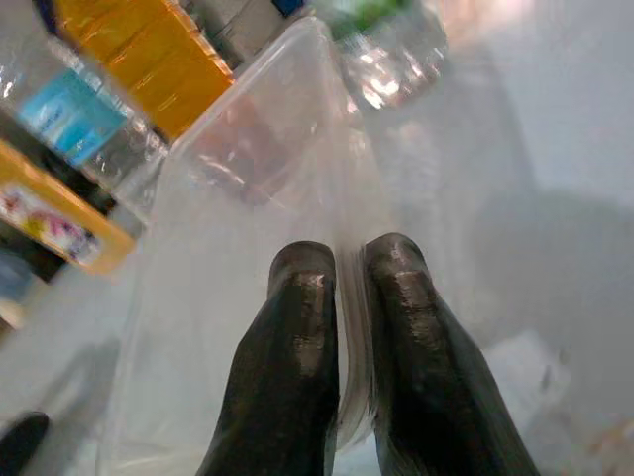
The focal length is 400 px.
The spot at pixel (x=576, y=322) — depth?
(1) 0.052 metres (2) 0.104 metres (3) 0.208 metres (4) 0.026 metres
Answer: 2
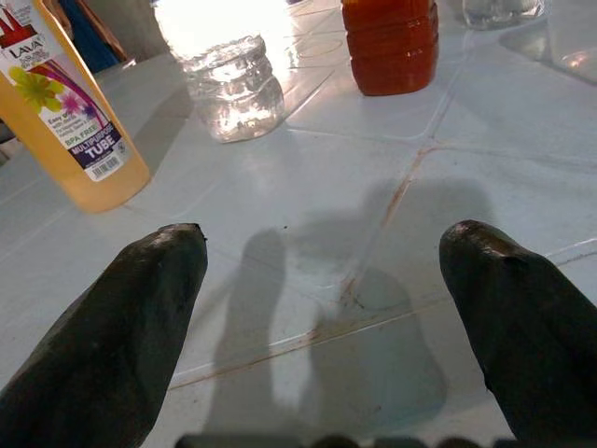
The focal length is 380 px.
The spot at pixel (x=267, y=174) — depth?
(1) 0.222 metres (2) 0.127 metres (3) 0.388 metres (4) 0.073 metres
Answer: 1
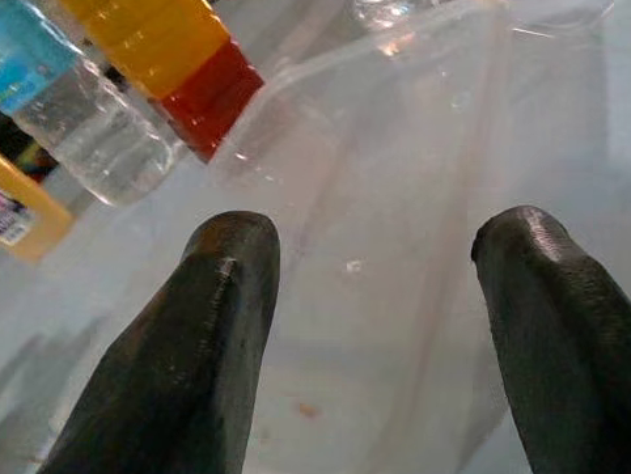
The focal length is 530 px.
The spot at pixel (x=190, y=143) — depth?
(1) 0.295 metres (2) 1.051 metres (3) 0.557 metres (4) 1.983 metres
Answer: 1
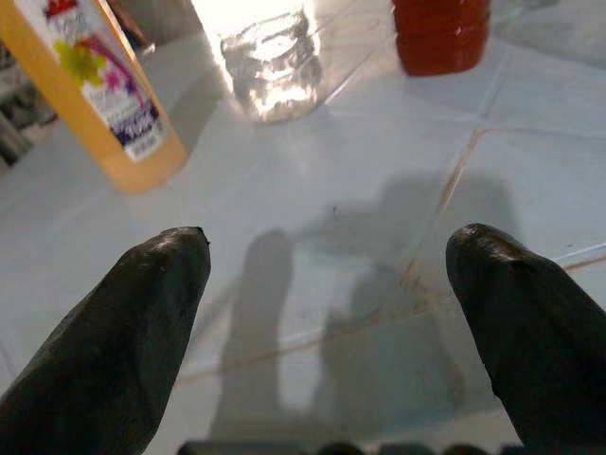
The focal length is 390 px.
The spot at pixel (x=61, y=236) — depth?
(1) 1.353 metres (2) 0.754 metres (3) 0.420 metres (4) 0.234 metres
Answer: 4
